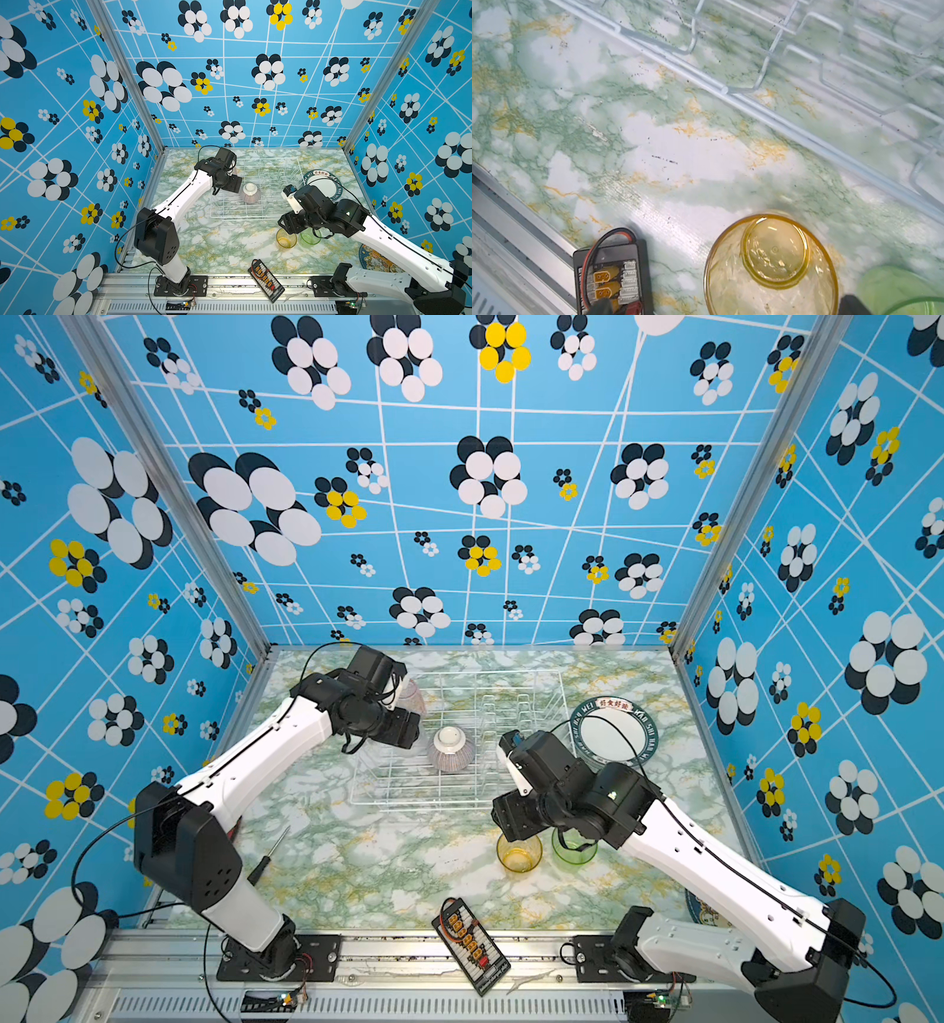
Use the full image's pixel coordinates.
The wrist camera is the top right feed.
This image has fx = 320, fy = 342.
The left-right offset of the yellow tumbler @ (772, 295) with respect to the end effector is 4.4cm right.
For the fingertips to be even with the yellow tumbler @ (772, 295), the arm must advance 13.2cm.
